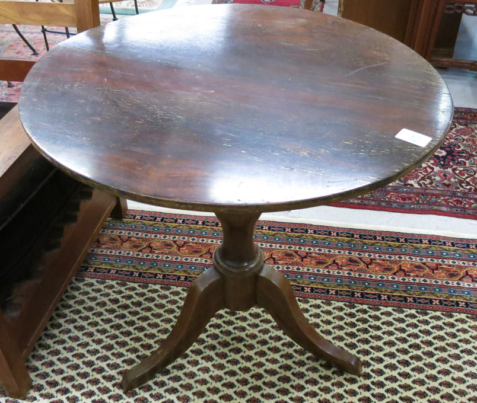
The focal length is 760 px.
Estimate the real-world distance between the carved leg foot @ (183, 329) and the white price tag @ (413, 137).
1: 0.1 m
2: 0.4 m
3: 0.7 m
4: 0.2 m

3

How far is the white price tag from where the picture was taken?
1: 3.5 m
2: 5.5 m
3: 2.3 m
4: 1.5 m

4

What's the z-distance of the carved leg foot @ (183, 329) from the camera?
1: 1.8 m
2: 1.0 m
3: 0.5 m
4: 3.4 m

1

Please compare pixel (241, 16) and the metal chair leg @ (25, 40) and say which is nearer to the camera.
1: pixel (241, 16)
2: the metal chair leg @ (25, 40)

1

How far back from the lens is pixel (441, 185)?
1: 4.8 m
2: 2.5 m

2

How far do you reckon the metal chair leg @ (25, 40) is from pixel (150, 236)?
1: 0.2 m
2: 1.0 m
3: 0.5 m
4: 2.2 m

2

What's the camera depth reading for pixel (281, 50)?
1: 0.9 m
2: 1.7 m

2

